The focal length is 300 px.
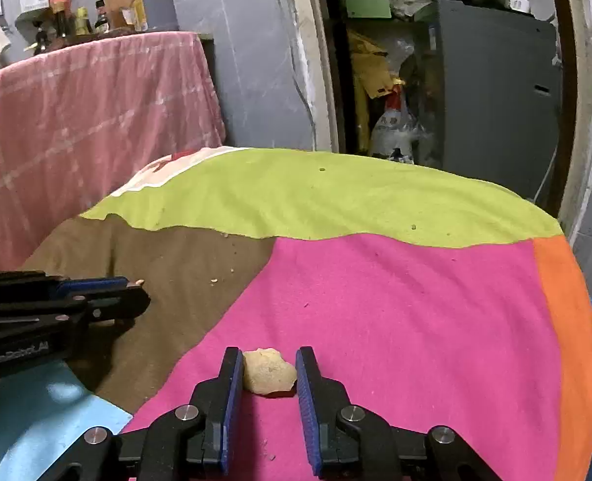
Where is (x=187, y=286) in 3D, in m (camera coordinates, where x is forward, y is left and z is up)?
(0.177, 0.067, -0.028)

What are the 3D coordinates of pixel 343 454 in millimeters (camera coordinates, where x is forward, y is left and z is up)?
(60, -13, -52)

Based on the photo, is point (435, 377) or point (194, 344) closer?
point (435, 377)

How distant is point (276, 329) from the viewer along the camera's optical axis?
13.9cm

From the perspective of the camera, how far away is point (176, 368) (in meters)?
0.119

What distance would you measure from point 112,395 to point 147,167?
37.0 cm

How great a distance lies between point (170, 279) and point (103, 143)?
320 mm

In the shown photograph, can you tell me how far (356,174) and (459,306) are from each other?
0.169 m

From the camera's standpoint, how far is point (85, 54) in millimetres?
296

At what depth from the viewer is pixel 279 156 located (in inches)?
13.35

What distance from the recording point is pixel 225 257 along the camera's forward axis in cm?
19.8

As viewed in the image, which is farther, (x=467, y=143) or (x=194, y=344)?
(x=467, y=143)

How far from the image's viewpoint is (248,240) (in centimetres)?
21.1

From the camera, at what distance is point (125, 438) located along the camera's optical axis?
58 millimetres

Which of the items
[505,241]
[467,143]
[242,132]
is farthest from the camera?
[467,143]

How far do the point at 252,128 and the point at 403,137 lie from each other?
1.002 metres

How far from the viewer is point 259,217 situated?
231 mm
